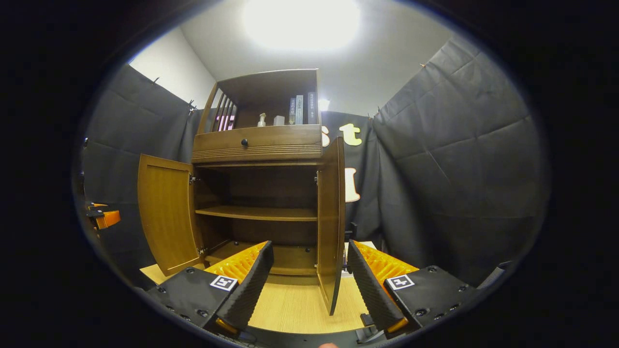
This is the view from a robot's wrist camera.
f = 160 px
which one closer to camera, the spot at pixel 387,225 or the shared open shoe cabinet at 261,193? shared open shoe cabinet at 261,193
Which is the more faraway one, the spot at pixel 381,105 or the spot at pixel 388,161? spot at pixel 381,105
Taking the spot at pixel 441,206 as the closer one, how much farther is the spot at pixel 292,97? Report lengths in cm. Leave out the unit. 19.3
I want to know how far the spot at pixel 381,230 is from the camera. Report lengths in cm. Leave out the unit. 110.8
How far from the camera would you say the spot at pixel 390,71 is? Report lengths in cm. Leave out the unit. 104.5
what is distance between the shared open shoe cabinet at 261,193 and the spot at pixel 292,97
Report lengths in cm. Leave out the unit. 63.3
